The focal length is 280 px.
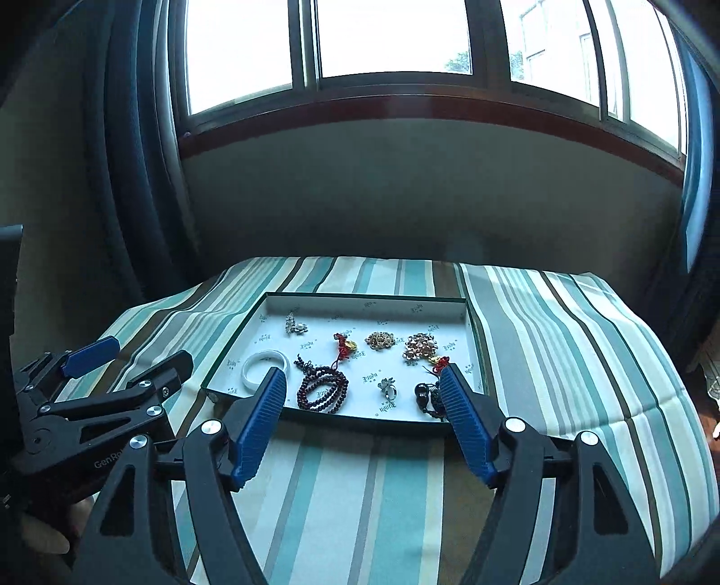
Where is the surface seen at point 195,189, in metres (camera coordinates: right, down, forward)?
(-0.610, -0.404, 0.793)

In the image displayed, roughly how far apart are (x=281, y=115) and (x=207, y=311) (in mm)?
581

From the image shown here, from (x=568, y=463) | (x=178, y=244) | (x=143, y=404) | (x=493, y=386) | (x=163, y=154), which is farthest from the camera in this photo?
(x=178, y=244)

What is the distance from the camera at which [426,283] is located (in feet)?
1.70

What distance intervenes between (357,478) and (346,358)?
0.540 ft

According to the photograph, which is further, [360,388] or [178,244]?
[178,244]

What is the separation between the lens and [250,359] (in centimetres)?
35.0

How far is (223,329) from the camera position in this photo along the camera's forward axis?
42.2cm

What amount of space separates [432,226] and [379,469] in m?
0.69

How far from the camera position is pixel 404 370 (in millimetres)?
336

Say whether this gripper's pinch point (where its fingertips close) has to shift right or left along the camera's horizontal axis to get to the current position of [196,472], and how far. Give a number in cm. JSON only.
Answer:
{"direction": "left", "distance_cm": 4.7}

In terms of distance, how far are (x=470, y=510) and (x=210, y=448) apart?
238 millimetres

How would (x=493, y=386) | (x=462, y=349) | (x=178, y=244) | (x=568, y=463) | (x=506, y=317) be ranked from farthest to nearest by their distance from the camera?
(x=178, y=244), (x=506, y=317), (x=462, y=349), (x=493, y=386), (x=568, y=463)

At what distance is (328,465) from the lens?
23.8 centimetres

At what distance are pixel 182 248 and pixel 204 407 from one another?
0.75 meters

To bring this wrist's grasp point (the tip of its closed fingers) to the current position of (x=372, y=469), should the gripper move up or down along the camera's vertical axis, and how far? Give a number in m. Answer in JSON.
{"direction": "down", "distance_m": 0.128}

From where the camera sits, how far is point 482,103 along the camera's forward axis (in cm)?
54.3

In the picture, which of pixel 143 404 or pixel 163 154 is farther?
pixel 163 154

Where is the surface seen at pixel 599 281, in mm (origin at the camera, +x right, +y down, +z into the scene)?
(585, -50, 497)

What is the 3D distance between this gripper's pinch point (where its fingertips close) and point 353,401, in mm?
190

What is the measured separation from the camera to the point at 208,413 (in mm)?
287

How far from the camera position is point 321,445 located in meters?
0.26

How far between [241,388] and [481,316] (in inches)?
14.72

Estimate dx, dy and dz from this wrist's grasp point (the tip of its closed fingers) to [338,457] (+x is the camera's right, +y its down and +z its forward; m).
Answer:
(-0.028, 0.121, 0.117)

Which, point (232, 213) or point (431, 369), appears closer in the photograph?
point (431, 369)

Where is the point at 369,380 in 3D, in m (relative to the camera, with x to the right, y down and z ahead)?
(0.005, 0.096, 0.326)

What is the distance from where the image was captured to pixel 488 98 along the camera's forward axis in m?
0.56
